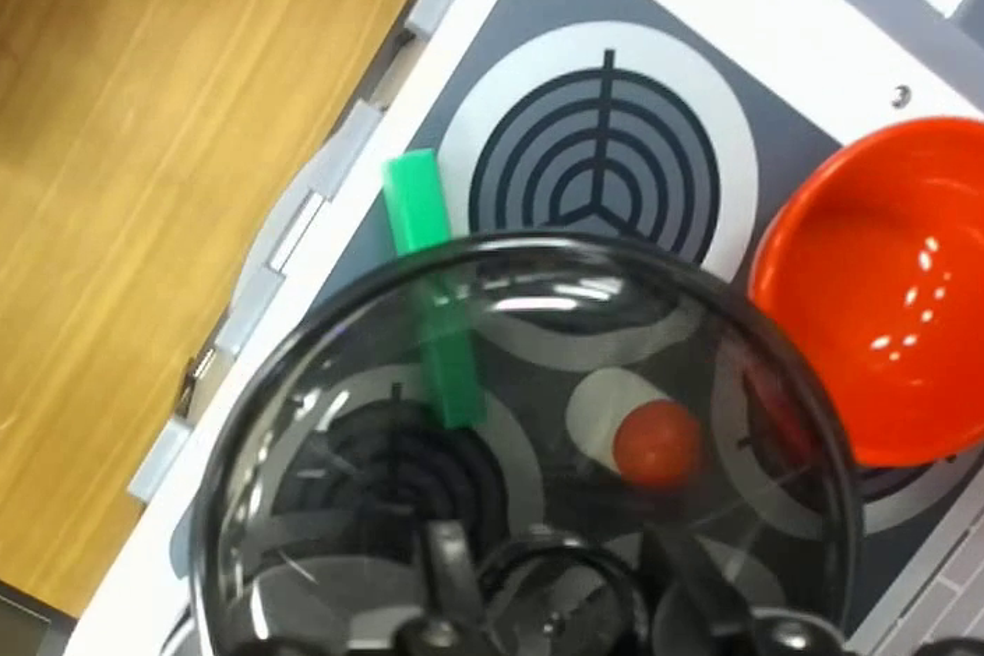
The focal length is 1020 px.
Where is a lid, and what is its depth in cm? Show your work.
Location: (496, 391)
Opposite edges: (220, 437), (853, 485)
Size in pixels = sqrt((853 - 220)**2 + (485 - 437)**2) = 635 px
Real size ~ 12.2 cm
Distance = focal length * real size / size in pixels = 1020 * 12.2 / 635 = 19.6 cm
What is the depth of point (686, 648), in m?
0.15
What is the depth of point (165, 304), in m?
0.87
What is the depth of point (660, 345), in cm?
19.5
